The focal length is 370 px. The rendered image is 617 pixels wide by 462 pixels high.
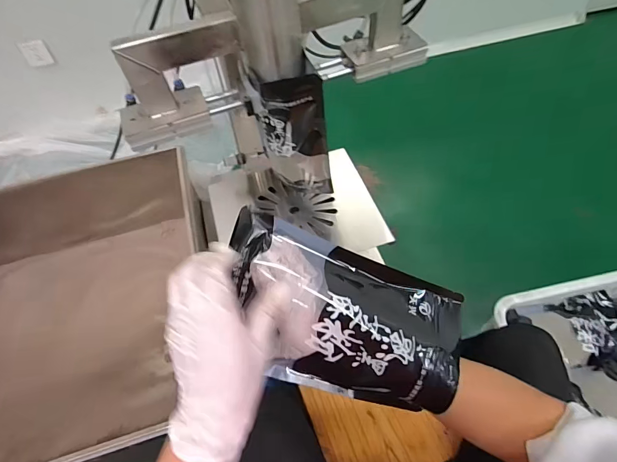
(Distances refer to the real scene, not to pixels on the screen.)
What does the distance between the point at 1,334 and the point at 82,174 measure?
48.8cm

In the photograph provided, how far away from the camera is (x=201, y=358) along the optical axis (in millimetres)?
264

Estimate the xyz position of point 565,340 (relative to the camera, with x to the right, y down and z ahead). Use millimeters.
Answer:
(465, 199, 669)

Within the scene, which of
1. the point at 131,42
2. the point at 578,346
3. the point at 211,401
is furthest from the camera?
the point at 578,346

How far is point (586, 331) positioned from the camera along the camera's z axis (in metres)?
0.68

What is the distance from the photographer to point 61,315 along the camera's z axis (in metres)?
1.07

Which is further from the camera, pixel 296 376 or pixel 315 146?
pixel 315 146

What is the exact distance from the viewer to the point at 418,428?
55.4 cm

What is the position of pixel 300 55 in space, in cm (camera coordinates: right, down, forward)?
(-1.0, -21.9, 46.2)

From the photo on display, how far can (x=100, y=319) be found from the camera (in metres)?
1.09

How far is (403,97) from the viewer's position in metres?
1.22

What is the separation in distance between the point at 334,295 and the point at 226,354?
0.12m

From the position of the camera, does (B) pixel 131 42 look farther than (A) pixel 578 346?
No

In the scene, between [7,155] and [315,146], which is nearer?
[315,146]

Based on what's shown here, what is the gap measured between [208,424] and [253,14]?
0.41 metres

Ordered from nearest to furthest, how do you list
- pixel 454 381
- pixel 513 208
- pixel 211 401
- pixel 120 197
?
pixel 211 401, pixel 454 381, pixel 513 208, pixel 120 197

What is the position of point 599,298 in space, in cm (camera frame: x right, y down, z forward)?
(58.6, 13.7, 74.4)

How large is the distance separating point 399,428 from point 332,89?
1.15 metres

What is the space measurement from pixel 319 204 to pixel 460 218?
0.54 metres

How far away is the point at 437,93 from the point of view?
1124mm

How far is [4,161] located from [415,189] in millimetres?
1652

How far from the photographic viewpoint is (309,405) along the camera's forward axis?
58.3 centimetres

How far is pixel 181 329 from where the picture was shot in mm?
273
